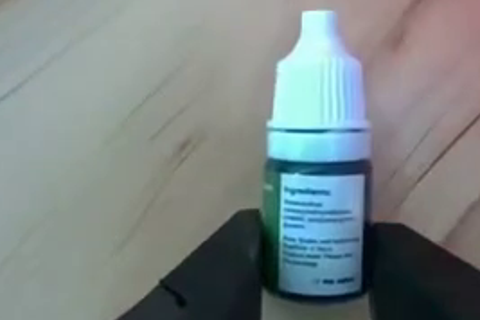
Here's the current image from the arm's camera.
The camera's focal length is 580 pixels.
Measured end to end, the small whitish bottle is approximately 48 mm.
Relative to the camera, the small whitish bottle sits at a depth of 94 mm.
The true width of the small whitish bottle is 17 mm.
